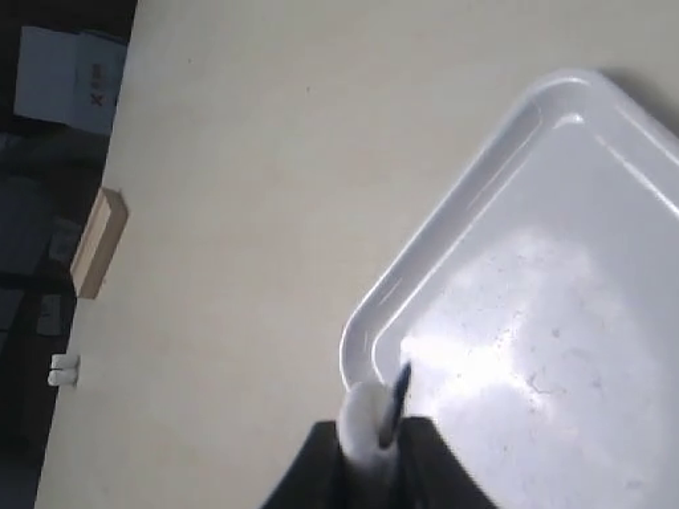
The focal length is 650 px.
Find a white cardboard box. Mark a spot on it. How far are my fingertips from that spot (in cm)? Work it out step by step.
Where the fingertips would meet: pixel (375, 474), depth ~ 12.0 cm
White cardboard box: pixel (69, 72), depth ~ 146.8 cm
Ahead = object depth - fingertip depth = 146.8 - 12.0 = 134.8 cm
Right of the fingertips ~ -66.2 cm
Down from the fingertips ~ -52.0 cm
Total distance = sqrt(ahead**2 + right**2 + down**2) = sqrt(134.8**2 + (-66.2)**2 + (-52.0)**2) = 158.9 cm
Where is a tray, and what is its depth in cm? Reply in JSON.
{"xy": [585, 308], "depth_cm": 25.0}
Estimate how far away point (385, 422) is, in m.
0.109
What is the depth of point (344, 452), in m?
0.102
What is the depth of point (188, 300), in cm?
54.6
